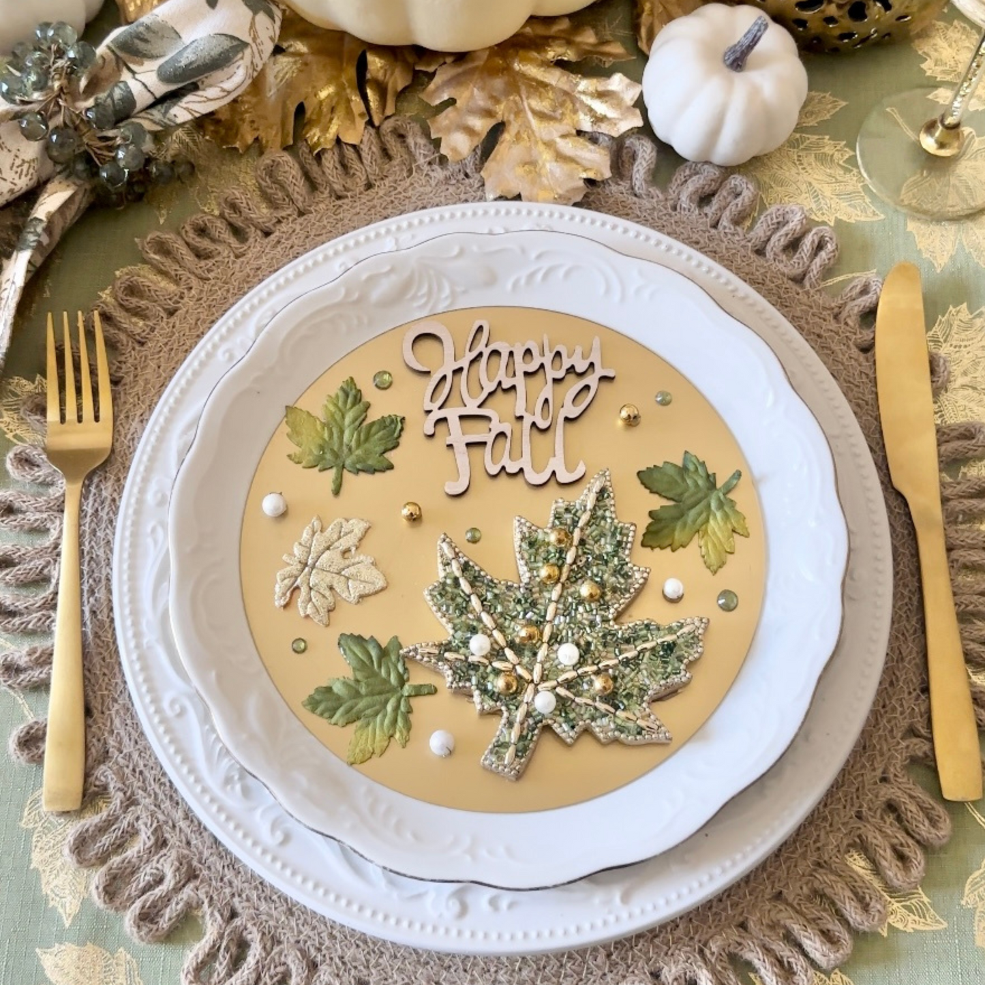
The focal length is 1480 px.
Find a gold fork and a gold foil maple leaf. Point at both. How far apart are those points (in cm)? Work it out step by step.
Gold fork: pixel (73, 465), depth ~ 62.1 cm
Gold foil maple leaf: pixel (318, 90), depth ~ 67.5 cm
Offset in the image plane ~ 19.7 cm
Depth offset = 67.5 - 62.1 = 5.4 cm
Straight-line distance = sqrt(offset in the image plane**2 + depth offset**2) = sqrt(19.7**2 + 5.4**2) = 20.4 cm
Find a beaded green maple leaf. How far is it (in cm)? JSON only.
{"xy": [559, 633], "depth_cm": 58.8}
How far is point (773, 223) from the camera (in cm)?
66.1
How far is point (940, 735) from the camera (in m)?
0.59
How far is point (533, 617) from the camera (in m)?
0.59
